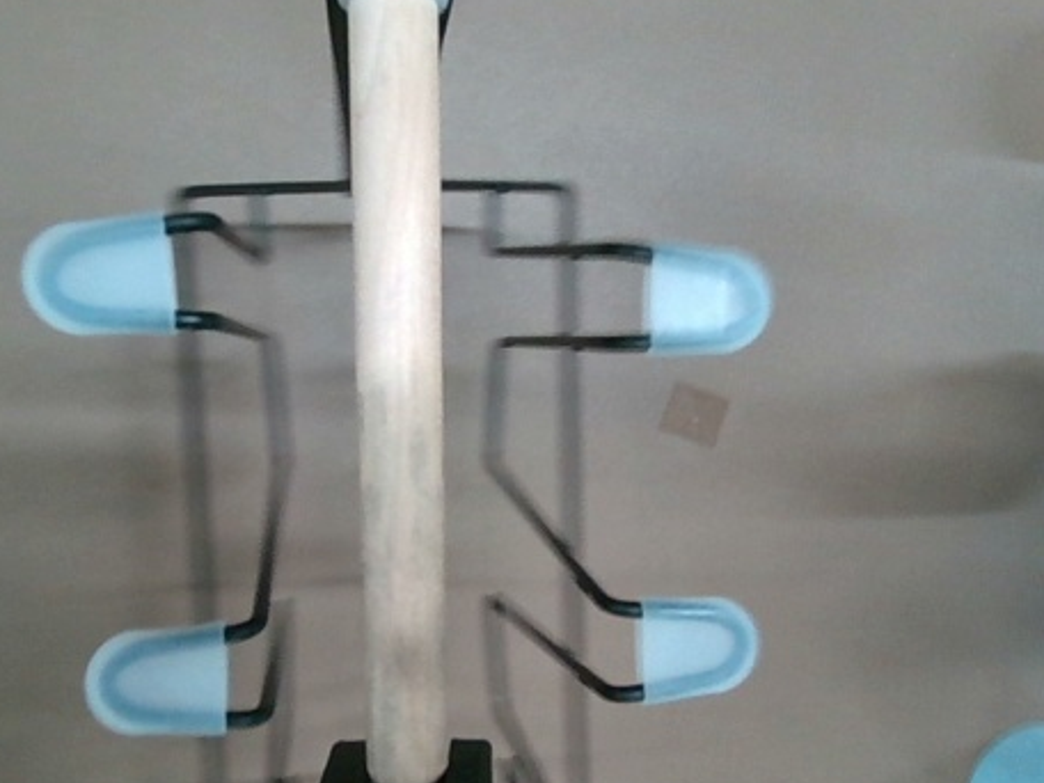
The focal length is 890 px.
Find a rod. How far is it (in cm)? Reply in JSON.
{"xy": [392, 21], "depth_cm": 12.6}
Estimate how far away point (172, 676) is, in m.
0.156
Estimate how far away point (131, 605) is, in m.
0.359
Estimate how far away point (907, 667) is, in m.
0.451
